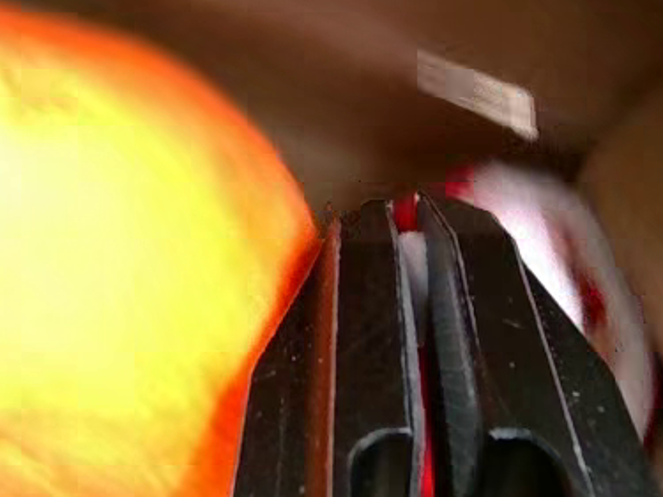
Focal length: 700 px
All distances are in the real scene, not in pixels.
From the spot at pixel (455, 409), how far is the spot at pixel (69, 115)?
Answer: 0.051 m
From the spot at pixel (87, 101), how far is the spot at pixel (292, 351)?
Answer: 0.037 m
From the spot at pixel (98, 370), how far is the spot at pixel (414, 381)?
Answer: 0.033 m
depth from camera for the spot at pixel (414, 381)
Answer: 0.065 m
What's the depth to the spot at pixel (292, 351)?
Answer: 0.069 m
